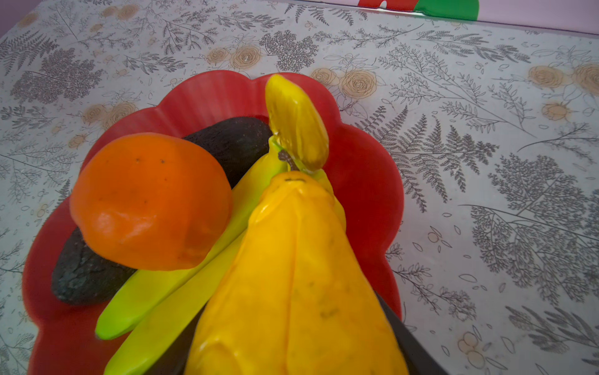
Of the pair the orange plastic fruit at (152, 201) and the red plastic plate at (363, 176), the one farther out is the red plastic plate.
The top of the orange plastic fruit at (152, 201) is 103 millimeters above the table.
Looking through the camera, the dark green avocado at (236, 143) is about 163 millimeters away.
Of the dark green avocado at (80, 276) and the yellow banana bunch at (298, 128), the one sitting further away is the dark green avocado.
